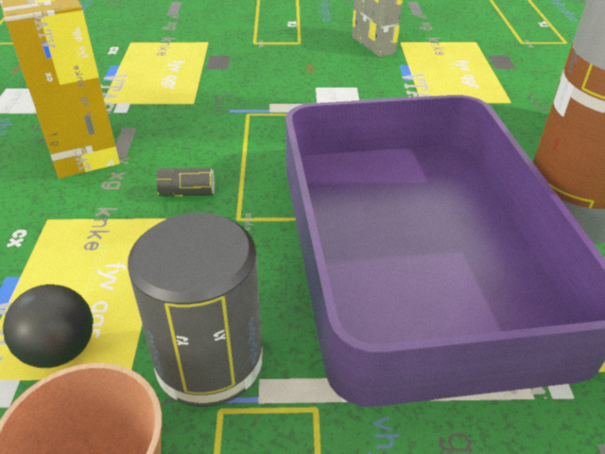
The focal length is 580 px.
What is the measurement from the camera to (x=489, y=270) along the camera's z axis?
1.547ft

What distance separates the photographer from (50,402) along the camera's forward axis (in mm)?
313

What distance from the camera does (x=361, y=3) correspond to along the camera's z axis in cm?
77.2

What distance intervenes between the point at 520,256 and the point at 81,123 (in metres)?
0.412

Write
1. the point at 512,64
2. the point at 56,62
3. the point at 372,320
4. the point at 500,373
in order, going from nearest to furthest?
the point at 500,373 → the point at 372,320 → the point at 56,62 → the point at 512,64

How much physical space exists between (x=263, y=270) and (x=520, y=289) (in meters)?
0.206

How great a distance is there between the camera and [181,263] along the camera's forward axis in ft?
1.065

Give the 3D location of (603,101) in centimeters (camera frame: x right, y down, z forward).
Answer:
(21.9, -9.1, 42.1)

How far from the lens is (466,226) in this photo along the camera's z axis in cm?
51.3

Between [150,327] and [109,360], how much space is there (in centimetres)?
9.3

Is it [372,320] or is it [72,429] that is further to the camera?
[372,320]

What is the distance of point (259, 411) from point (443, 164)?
1.067 ft

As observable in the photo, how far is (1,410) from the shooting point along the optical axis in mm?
377

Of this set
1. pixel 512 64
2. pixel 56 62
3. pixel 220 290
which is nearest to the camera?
pixel 220 290

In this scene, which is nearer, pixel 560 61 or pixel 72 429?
pixel 72 429

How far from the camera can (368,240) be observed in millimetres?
498

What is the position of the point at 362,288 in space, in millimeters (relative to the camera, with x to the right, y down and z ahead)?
(47, 49, 456)

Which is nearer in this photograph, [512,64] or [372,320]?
[372,320]

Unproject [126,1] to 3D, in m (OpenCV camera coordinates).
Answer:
(-0.279, -0.357, 0.914)

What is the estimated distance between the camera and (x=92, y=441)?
0.341m

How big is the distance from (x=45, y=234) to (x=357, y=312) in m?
0.281

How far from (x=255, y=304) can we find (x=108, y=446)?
123 mm

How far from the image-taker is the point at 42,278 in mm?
465
